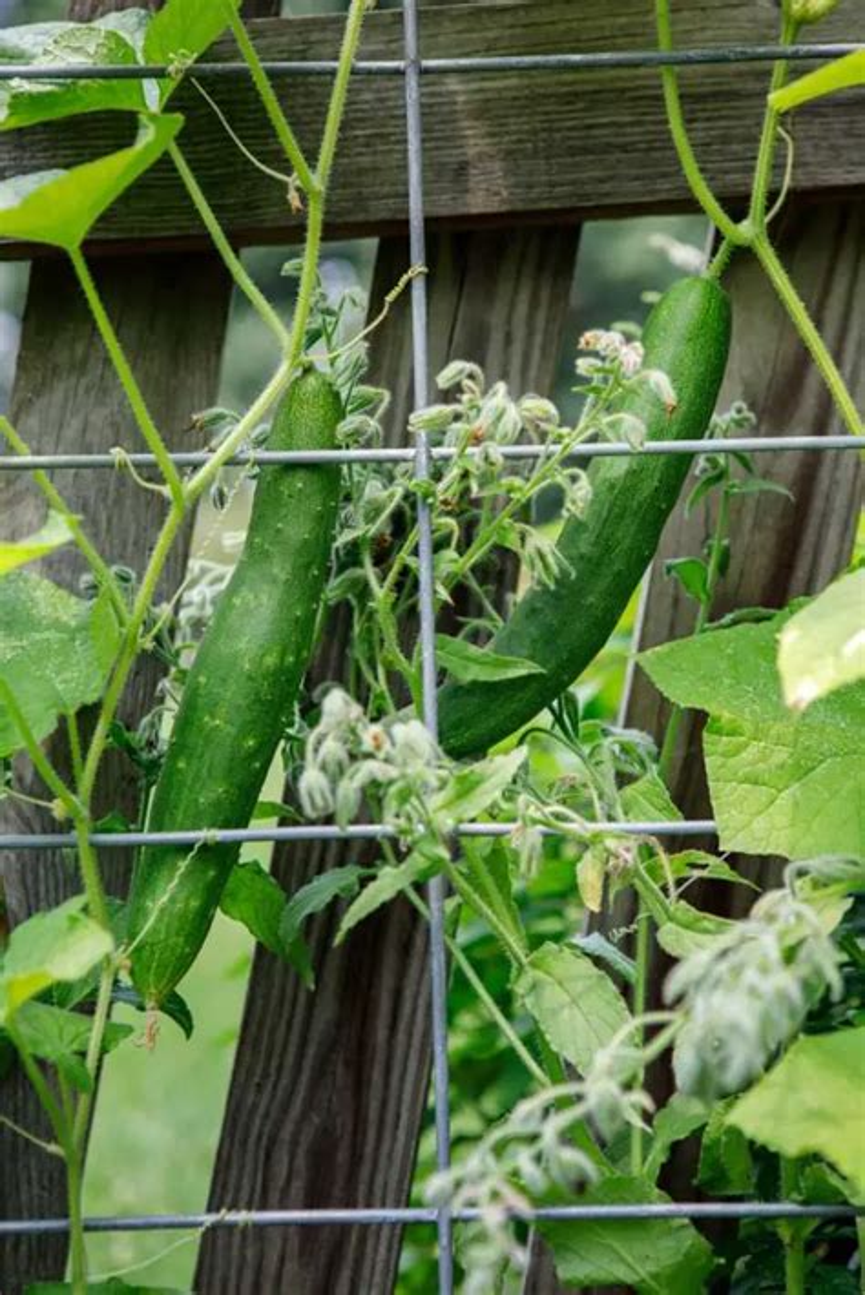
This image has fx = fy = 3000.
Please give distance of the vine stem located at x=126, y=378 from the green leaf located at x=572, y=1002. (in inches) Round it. About 12 inches.
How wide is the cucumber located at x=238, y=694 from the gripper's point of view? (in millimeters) About 43 millimeters.
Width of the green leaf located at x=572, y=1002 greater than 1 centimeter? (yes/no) Yes.
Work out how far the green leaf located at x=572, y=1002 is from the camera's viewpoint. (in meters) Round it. About 1.15 meters.
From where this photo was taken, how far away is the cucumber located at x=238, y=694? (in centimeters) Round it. About 120 centimeters.
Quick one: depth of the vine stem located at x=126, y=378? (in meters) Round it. About 1.14 meters.
